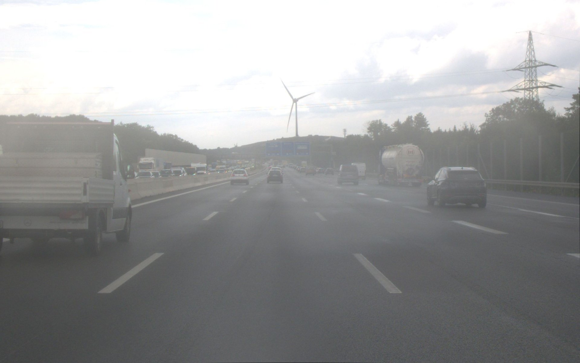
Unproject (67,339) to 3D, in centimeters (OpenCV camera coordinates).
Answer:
(-192, 140, 904)

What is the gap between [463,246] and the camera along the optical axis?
19813mm

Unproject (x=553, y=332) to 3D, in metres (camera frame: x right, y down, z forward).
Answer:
(2.42, 1.41, 9.45)

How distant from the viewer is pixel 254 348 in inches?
337

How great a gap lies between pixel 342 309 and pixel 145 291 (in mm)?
2812

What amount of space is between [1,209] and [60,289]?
8.97 feet

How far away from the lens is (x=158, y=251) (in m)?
18.6

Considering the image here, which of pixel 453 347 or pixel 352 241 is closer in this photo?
pixel 453 347

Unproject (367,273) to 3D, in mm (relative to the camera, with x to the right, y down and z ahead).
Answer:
(1153, 1364, 14973)

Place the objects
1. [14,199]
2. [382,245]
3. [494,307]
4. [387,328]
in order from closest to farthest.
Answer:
[387,328], [494,307], [14,199], [382,245]

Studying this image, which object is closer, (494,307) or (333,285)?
(494,307)

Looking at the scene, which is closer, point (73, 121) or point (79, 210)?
point (79, 210)

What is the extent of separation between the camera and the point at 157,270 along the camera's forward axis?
587 inches

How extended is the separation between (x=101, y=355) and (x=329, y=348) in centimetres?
185

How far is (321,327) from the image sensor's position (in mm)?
9642

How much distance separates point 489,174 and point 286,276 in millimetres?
26122

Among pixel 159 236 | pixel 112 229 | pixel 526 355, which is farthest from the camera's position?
pixel 159 236

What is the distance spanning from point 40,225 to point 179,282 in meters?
2.56

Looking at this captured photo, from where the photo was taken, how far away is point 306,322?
10.0 meters

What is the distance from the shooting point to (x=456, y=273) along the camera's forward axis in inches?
584

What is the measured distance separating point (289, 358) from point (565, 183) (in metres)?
61.6

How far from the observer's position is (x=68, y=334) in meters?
9.31

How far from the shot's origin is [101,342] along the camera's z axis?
882 centimetres
